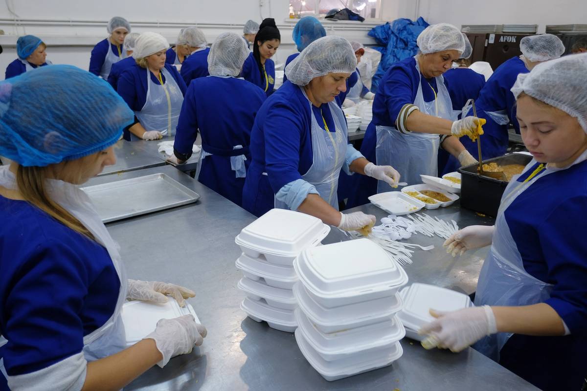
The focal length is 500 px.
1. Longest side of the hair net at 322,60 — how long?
0.8ft
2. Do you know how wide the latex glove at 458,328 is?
0.3ft
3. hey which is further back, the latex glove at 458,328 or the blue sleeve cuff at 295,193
the blue sleeve cuff
